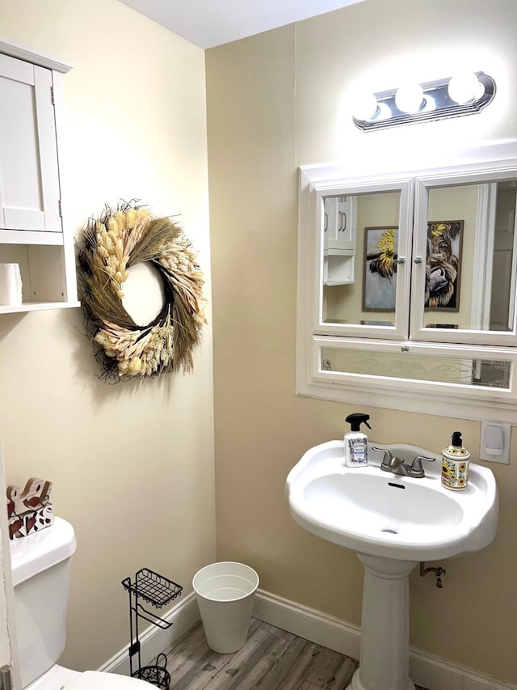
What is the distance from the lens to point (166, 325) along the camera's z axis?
1.93 meters

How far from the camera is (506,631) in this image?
176cm

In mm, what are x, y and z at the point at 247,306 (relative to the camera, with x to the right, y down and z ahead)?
(-45, -160, 2176)

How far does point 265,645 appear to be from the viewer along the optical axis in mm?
2168

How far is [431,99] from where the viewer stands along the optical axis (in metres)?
1.66

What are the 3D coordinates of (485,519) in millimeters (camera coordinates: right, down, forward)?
(632, 485, 1464)

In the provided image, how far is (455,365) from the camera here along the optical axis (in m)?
1.74

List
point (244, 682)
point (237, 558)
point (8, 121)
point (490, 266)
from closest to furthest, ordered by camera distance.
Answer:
point (8, 121)
point (490, 266)
point (244, 682)
point (237, 558)

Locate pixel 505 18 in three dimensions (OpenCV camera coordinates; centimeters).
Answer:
(72, -96, 154)

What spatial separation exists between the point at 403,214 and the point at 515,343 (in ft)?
1.79

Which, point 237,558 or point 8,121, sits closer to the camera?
point 8,121

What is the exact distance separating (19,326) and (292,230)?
3.38ft

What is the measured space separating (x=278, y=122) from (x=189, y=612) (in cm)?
204

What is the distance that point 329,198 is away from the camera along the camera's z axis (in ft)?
6.25

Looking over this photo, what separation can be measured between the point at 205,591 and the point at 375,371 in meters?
1.22

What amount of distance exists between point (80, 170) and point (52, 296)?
1.43ft

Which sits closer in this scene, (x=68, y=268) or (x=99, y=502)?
(x=68, y=268)

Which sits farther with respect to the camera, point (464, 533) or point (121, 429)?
point (121, 429)

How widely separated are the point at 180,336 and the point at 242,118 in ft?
2.93

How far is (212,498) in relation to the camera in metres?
2.38

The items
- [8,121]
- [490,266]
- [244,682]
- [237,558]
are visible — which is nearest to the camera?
[8,121]

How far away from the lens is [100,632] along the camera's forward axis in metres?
1.86

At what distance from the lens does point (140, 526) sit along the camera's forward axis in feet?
6.59
